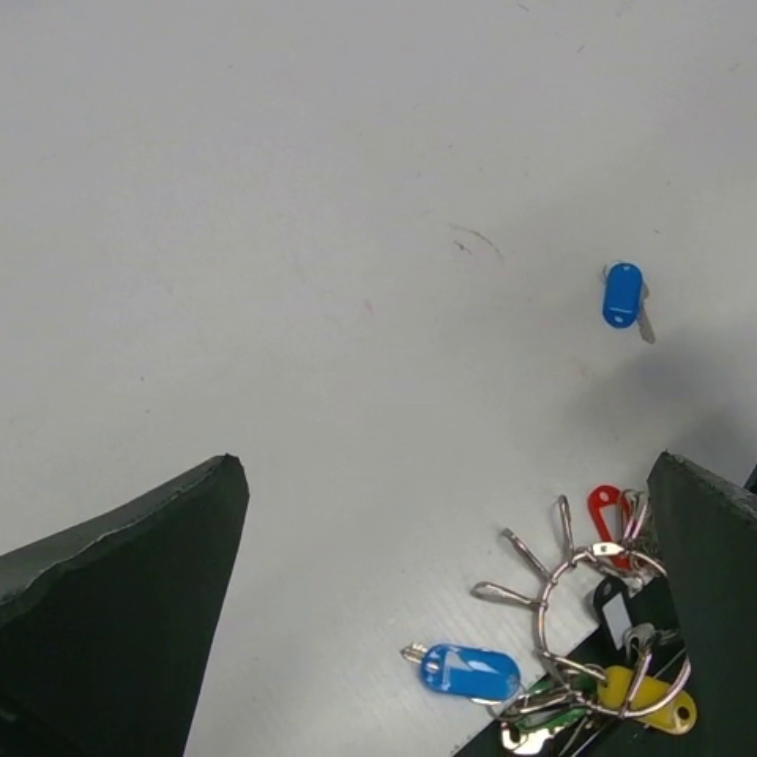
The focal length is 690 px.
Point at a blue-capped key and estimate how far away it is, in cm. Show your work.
Location: (477, 674)
Edges: (419, 666), (519, 680)
Apparent size = sqrt((519 - 419)^2 + (680 - 666)^2) = 101 px
Real size ≈ 4.8 cm
Distance from the camera = focal length * real size / apparent size = 690 * 4.8 / 101 = 32.8 cm
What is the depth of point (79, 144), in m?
0.463
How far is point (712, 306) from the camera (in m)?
0.456
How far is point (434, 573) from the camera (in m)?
0.353
